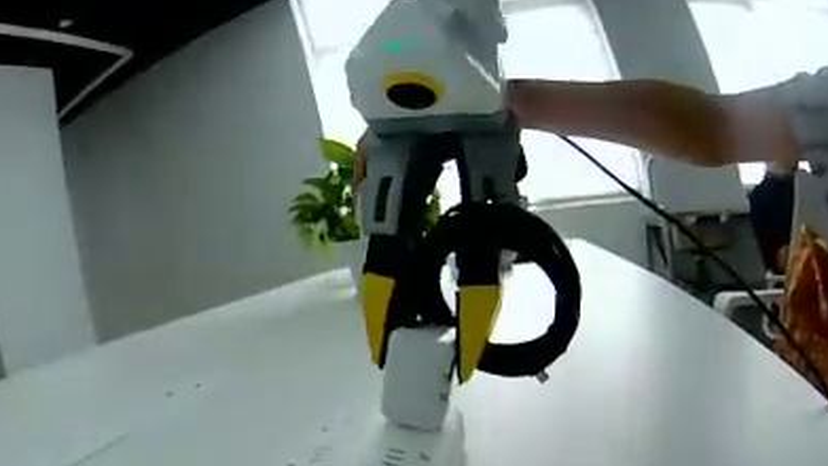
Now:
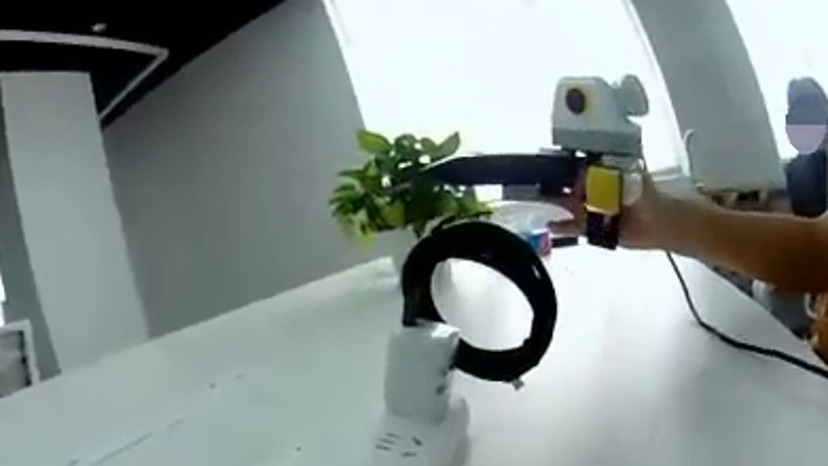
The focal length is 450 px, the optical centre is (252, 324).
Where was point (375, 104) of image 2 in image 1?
[337, 117]
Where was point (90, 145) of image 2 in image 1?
[47, 143]
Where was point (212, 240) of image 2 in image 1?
[164, 246]
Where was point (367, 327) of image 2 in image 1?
[333, 336]
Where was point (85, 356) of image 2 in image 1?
[35, 360]
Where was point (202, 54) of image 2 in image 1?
[166, 57]
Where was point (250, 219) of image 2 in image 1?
[204, 226]
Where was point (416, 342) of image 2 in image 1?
[416, 344]
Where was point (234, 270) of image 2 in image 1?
[184, 277]
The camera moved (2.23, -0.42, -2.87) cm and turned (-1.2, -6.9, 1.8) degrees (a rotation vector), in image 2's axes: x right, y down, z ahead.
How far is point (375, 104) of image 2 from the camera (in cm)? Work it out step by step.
In image 1: (337, 117)
Lens distortion: too large to triangulate
Depth by eye ≈ 230.9 cm
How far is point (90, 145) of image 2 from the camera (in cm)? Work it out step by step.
In image 1: (47, 143)
Lens distortion: too large to triangulate
Depth by eye ≈ 287.9 cm
